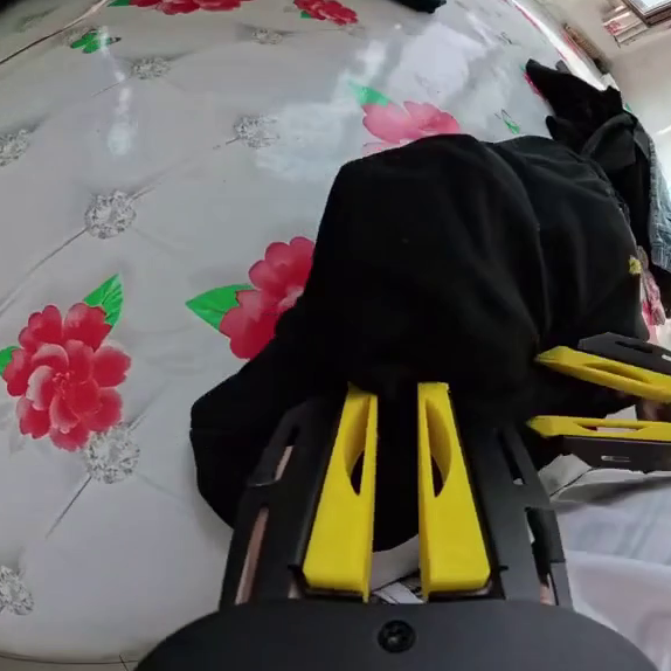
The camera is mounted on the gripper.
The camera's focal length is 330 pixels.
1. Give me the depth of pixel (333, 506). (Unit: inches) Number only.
2.8
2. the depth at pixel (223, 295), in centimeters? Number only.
21.9
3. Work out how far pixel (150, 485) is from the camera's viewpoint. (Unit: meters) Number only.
0.173
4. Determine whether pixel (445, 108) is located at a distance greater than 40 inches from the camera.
No.
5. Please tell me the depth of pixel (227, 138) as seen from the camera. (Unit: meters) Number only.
0.242
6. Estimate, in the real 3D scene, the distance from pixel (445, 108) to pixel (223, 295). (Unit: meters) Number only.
0.375
